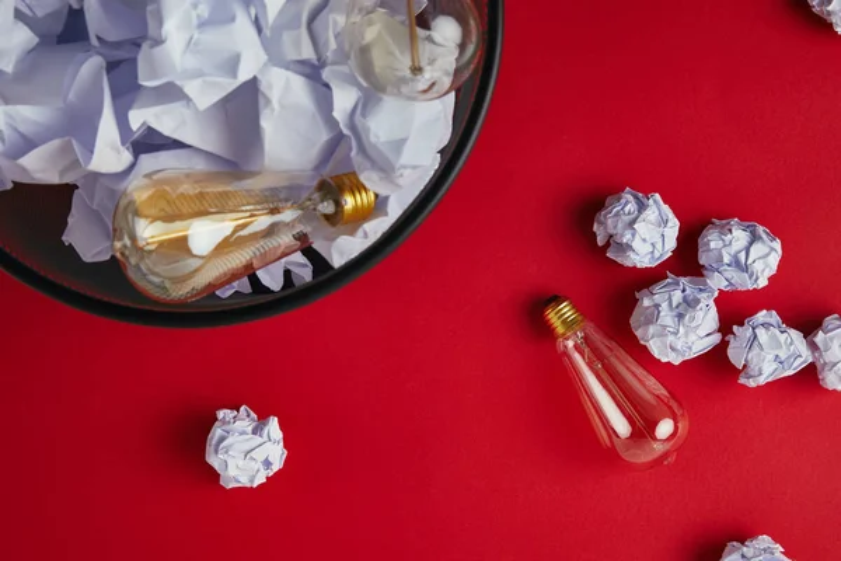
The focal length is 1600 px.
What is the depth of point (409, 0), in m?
0.819
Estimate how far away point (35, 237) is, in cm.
88.1
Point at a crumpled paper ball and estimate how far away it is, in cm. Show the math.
Location: (677, 319)
Edge pixels: (635, 333), (714, 305)
Size in the image = √((714 - 635)² + (333 - 305)²) = 84 px
Actual size ≈ 5.6 cm
Distance from the camera = focal length × actual size / size in the image = 1600 × 5.6 / 84 = 106.7 cm
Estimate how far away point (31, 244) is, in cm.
87.7
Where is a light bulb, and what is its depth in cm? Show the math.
Location: (223, 226)
Edge pixels: (114, 248), (374, 195)
Size in the image = √((374 - 114)² + (248 - 195)²) = 265 px
Actual size ≈ 14.1 cm
Distance from the camera = focal length × actual size / size in the image = 1600 × 14.1 / 265 = 85.1 cm
